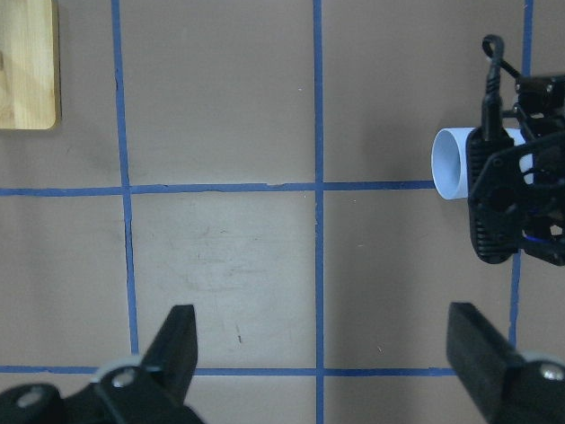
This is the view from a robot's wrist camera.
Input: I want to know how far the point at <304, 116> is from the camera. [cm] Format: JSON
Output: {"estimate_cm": 50.4}
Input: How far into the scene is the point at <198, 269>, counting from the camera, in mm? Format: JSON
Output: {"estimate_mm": 534}
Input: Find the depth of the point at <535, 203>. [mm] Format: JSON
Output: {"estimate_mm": 245}
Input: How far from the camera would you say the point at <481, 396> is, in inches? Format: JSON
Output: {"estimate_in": 4.6}
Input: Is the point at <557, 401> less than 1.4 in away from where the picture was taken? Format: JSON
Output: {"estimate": false}
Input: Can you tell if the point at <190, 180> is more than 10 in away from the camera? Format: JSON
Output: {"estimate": true}
